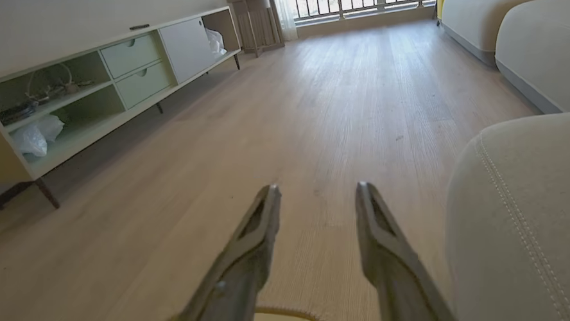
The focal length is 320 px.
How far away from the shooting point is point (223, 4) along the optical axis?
2957 millimetres

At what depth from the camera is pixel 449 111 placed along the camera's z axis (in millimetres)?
1181

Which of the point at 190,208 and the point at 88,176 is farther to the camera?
the point at 88,176

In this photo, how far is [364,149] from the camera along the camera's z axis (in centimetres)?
109.2

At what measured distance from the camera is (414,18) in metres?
2.933

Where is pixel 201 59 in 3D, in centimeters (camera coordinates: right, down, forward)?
(-53.2, -64.6, 204.7)

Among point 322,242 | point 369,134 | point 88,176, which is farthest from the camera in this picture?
point 88,176

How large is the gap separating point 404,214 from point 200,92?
5.929ft

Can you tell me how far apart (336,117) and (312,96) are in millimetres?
352

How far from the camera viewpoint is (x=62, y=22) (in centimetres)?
156.3

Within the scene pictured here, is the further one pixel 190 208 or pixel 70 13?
pixel 70 13

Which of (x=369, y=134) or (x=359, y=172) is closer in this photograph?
(x=359, y=172)

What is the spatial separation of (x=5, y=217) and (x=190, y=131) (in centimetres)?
77.6

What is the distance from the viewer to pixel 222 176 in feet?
3.822

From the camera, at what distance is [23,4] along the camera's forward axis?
1399mm

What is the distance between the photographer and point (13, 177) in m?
1.139

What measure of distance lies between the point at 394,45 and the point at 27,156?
218.5 centimetres

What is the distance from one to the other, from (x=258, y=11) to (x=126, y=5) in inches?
53.16

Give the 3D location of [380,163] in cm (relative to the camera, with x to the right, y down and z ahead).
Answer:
(30.5, 1.0, 99.4)

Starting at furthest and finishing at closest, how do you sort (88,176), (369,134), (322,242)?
(88,176), (369,134), (322,242)

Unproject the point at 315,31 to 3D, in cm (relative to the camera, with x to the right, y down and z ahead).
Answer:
(32.3, -135.9, 326.5)

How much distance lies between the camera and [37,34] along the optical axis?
4.786 feet

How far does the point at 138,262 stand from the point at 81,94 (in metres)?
0.808
